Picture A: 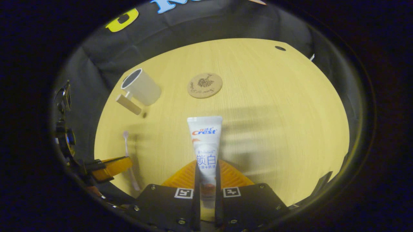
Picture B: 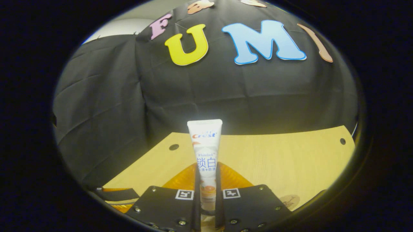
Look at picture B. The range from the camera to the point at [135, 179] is twenty-eight centimetres.
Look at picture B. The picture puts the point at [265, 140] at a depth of thirty-eight centimetres.
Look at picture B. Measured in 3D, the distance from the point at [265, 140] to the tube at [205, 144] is thirty-seven centimetres.
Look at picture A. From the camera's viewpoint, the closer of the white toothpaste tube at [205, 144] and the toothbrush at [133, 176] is the white toothpaste tube.
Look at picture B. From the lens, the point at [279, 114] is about forty centimetres away.
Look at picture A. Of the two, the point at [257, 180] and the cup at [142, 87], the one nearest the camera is the point at [257, 180].
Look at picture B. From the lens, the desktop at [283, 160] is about twenty-five centimetres away.
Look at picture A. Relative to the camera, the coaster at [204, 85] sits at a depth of twenty-five centimetres.
